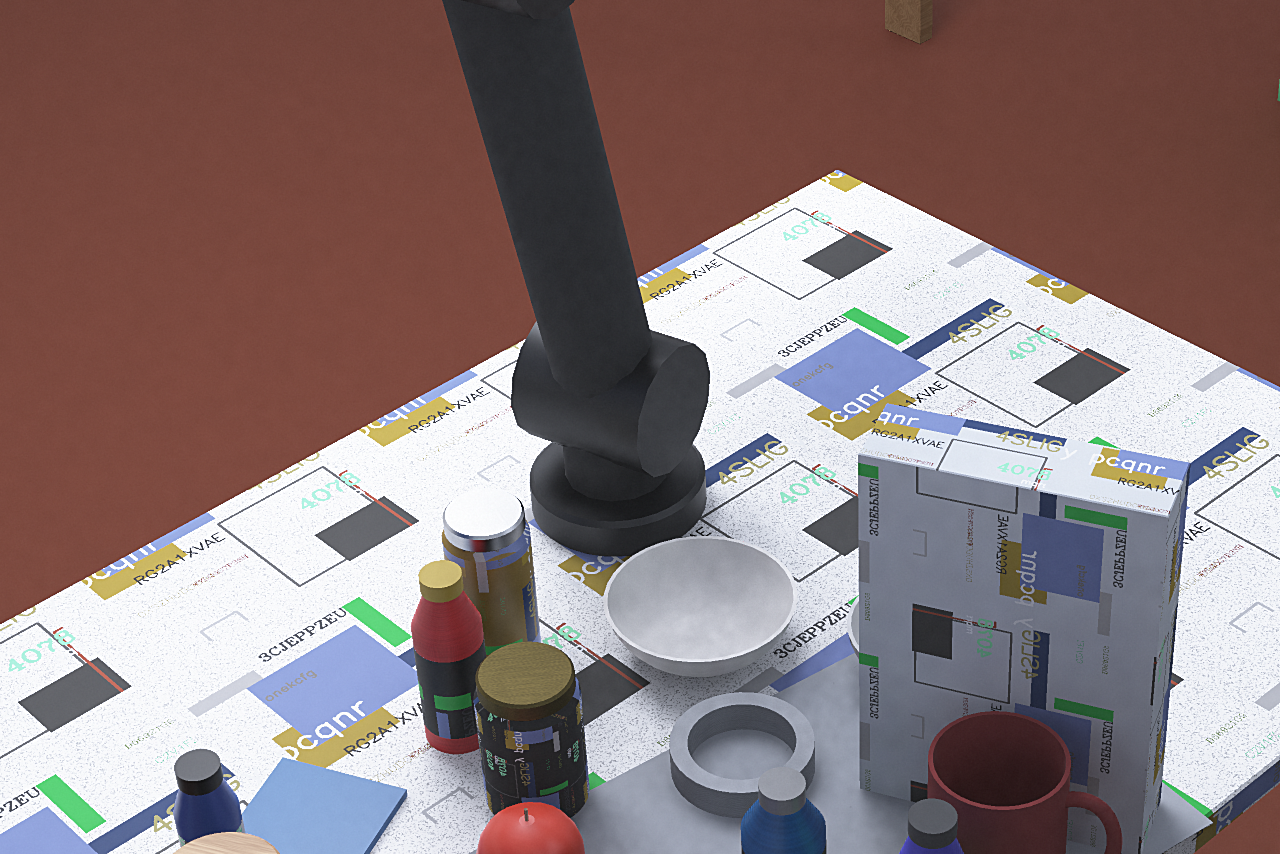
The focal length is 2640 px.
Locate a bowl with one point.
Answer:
(700, 604)

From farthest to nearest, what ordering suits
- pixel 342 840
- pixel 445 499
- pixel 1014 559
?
pixel 445 499
pixel 342 840
pixel 1014 559

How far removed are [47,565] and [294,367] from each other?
1.744 ft

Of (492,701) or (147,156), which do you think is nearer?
(492,701)

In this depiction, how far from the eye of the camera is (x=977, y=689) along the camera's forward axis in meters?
1.727

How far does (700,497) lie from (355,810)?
15.70 inches

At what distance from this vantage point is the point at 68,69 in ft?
15.518

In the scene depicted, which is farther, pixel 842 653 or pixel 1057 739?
pixel 842 653

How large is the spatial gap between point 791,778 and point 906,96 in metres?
2.959

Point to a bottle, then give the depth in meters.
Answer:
(447, 657), 1.821 meters

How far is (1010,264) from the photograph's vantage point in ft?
7.689

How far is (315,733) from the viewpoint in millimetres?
1901

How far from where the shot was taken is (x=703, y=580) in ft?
6.529

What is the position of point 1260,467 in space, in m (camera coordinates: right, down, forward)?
(0.492, 0.032, 2.091)

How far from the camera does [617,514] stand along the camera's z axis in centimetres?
203.0

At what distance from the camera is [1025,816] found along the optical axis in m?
1.650

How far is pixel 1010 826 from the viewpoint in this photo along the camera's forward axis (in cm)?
165.3

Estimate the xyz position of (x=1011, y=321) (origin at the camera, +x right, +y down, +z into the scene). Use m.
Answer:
(0.320, -0.091, 2.272)

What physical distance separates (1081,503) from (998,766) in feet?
0.743
